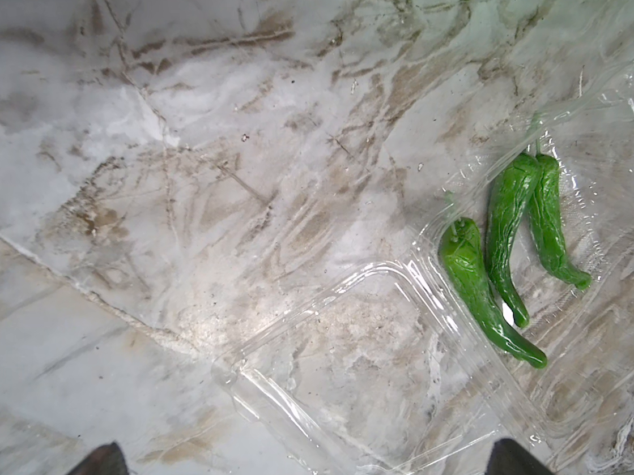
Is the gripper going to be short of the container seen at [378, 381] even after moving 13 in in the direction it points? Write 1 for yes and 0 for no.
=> 0
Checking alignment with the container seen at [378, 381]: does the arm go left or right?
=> right
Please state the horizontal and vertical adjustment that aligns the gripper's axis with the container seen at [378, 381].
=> right: 1.9 in / down: 4.3 in
